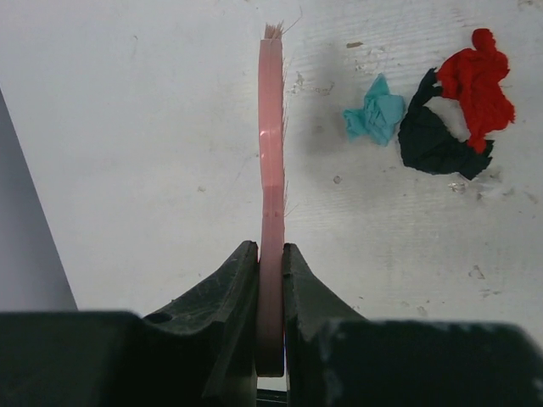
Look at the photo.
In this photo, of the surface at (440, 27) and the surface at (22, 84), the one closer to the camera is the surface at (440, 27).
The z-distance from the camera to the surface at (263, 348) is 11.2 cm.
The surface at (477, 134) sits 26.2 cm from the camera.
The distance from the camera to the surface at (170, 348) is 4.5 cm.
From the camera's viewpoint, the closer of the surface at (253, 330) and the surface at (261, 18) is the surface at (253, 330).
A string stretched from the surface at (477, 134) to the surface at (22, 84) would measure 45.5 cm.
